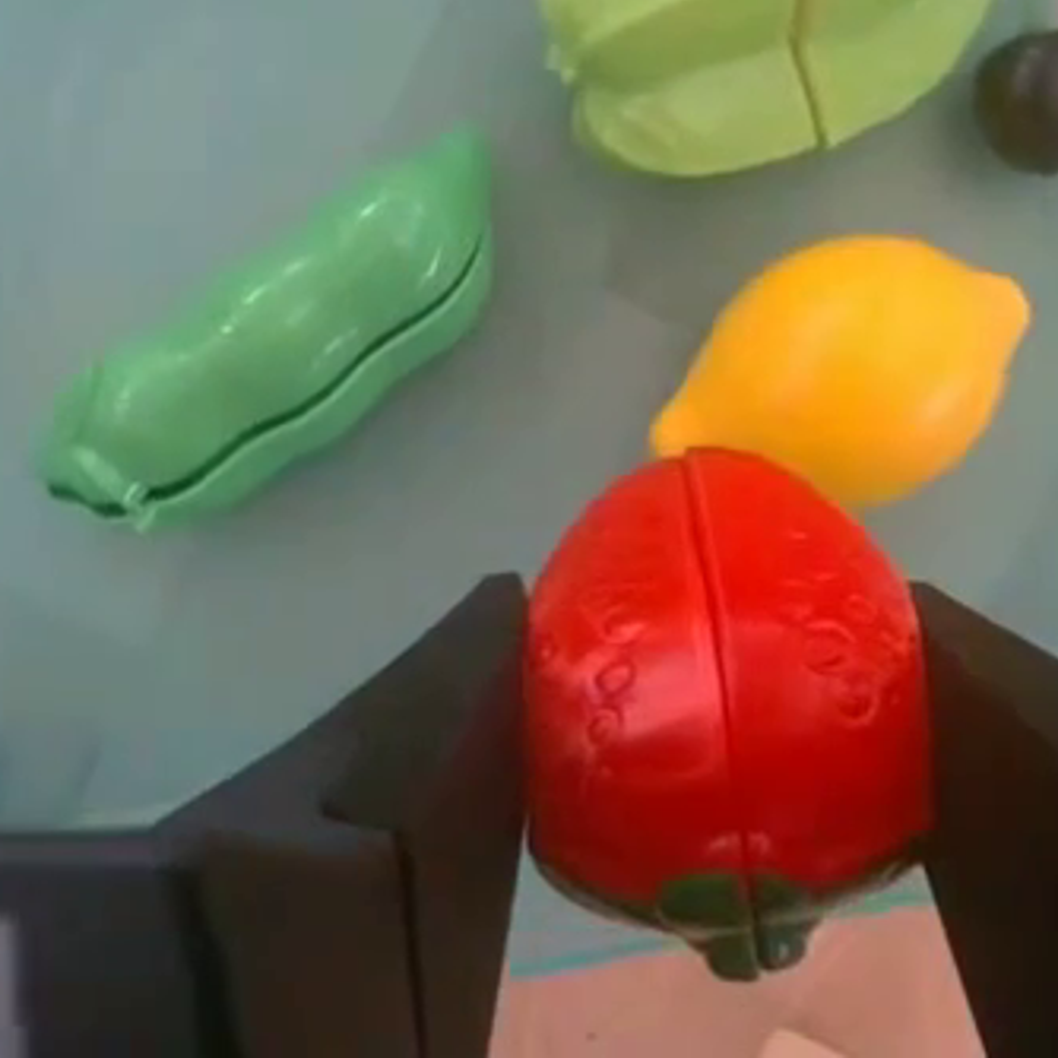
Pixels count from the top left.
Input: Which would a tape measure from the camera show a bigger reading for, the pea pod or the red strawberry at pixel [723, 695]?
a. the pea pod
b. the red strawberry
Output: a
Input: Would the lemon take up less of the picture if it were relocated to the red strawberry at pixel [723, 695]'s position?
a. no
b. yes
Output: a
Input: Which direction should a lid resting on the pea pod be shifted in the image to cover the red strawberry at pixel [723, 695] instead, right or left?
a. left
b. right
Output: b
Input: If you kept only the pixel columns with index below width / 2, would the red strawberry at pixel [723, 695] still be visible?
a. no
b. yes
Output: a
Input: To grab the lemon, should the gripper move toward the right or left side of the image?
a. right
b. left
Output: a
Input: Suppose the lemon slid a tiny bit left within the picture. Would its on-screen distance from the pea pod grow?
a. no
b. yes
Output: a
